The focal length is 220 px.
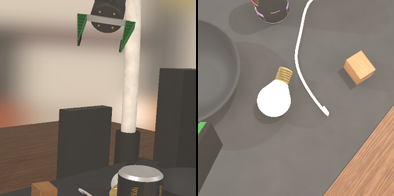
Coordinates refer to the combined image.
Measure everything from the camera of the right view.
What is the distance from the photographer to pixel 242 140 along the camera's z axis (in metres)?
0.407

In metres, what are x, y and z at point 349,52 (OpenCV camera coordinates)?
(0.106, -0.091, 0.428)

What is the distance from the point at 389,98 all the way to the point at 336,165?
162mm

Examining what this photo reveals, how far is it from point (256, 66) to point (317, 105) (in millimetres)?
139

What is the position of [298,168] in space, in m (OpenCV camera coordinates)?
(0.005, 0.121, 0.386)

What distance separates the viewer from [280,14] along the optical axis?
1.417 ft

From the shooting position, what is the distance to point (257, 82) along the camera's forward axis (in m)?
0.430

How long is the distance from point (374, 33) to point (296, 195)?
0.342 m

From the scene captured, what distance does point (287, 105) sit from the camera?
37.4 centimetres

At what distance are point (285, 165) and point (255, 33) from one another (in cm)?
26.0

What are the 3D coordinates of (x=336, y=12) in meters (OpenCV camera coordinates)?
(0.085, -0.179, 0.452)

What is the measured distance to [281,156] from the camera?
0.394 m

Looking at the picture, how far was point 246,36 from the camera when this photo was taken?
0.454 m

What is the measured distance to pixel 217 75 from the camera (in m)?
0.436

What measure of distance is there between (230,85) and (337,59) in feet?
0.666

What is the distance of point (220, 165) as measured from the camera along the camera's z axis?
0.400 m

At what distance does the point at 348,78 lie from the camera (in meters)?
0.416
